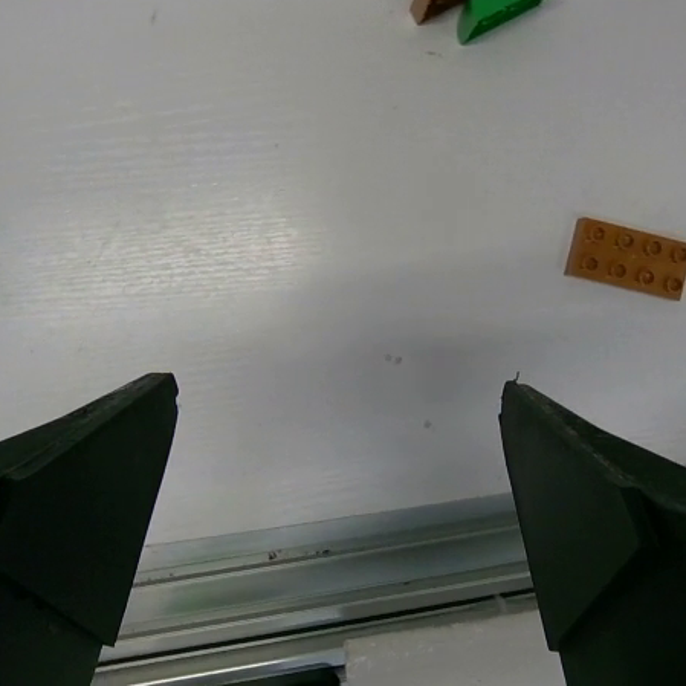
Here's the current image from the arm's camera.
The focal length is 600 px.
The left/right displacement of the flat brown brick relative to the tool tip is 5.9 inches right.
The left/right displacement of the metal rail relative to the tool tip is 0.6 inches right.
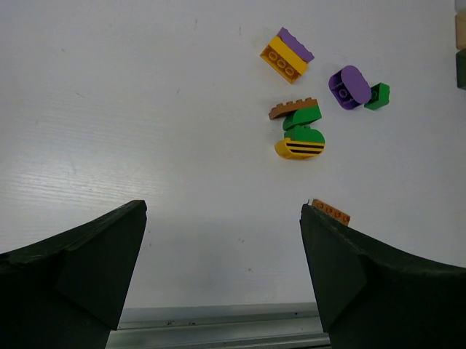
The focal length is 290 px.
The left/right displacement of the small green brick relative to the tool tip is 9.0 inches right.
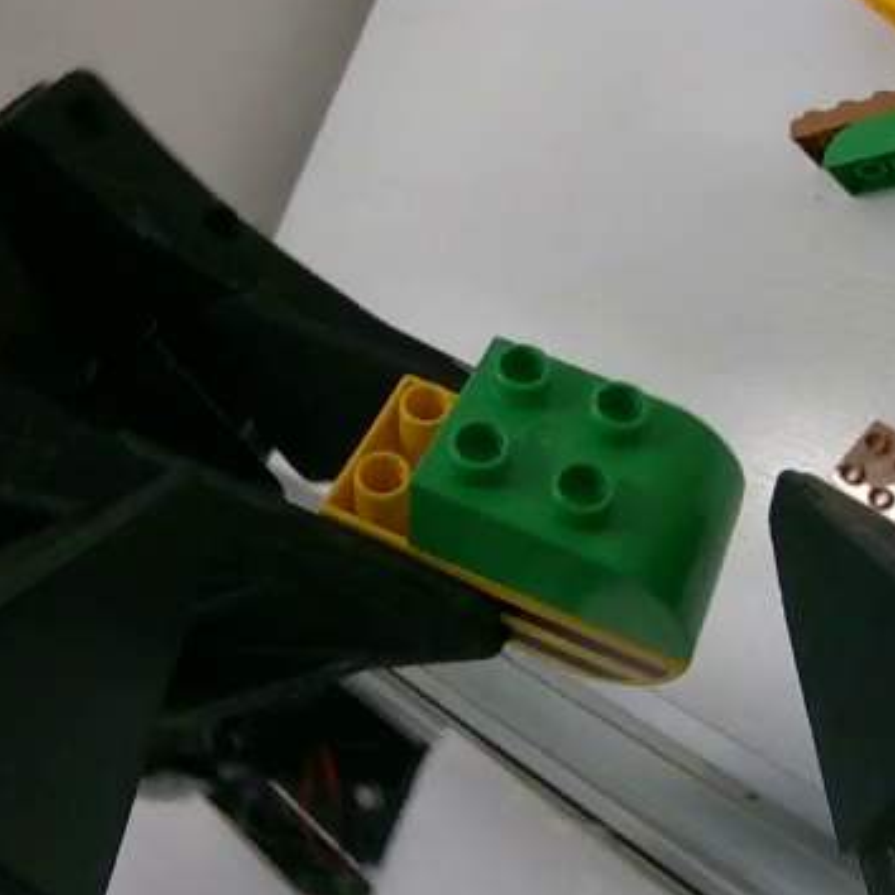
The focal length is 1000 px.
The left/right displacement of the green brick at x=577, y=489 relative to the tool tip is 0.5 inches right.
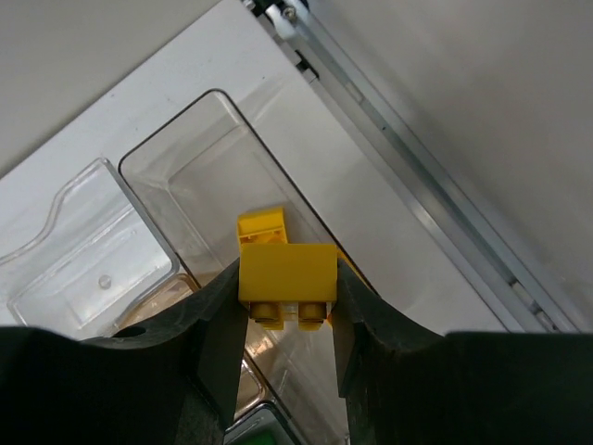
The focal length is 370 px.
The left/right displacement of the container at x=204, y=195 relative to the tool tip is 2.7 inches left.
